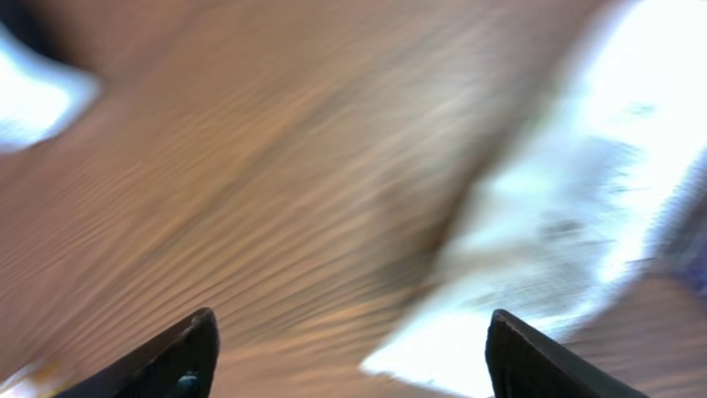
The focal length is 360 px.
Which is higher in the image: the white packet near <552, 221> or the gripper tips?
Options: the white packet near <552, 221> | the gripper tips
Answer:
the white packet near <552, 221>
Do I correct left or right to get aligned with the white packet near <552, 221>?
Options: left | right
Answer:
right
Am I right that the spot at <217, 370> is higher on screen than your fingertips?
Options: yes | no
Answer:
no
